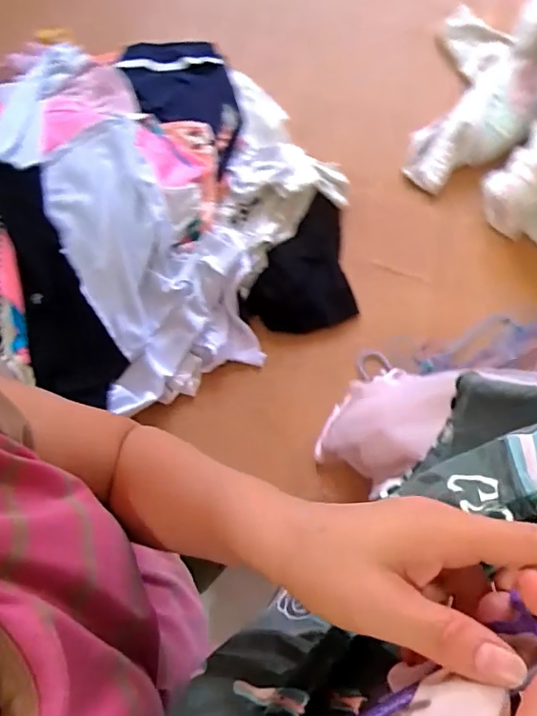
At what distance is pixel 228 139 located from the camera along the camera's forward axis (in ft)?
3.698

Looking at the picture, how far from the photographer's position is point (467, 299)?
1.057 meters

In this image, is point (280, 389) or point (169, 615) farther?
point (280, 389)

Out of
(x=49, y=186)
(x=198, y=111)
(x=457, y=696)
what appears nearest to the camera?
(x=457, y=696)

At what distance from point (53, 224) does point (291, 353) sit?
1.634 ft

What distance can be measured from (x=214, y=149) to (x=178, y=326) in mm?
379

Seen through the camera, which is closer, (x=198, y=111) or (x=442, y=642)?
(x=442, y=642)

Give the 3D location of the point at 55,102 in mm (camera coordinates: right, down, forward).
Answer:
(-439, -527, 1112)

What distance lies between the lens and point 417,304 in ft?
3.472

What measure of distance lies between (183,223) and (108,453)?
2.347ft

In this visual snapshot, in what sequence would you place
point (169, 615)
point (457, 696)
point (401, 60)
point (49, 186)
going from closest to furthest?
point (457, 696) < point (169, 615) < point (49, 186) < point (401, 60)

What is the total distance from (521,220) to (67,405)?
3.135 feet

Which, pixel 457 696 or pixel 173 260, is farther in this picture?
pixel 173 260

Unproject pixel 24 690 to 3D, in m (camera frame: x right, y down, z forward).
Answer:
(-0.112, 0.153, 0.247)

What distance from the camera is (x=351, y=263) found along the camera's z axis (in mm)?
1065

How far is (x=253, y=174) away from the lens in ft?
3.544

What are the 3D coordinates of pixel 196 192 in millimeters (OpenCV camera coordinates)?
(-139, -320, 1045)

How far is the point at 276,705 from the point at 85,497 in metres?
0.168

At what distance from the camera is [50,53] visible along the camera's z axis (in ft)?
3.889

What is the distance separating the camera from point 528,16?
1.055 m

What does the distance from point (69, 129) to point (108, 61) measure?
218 millimetres

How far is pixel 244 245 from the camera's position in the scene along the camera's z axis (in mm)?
1012

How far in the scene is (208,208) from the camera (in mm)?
1045
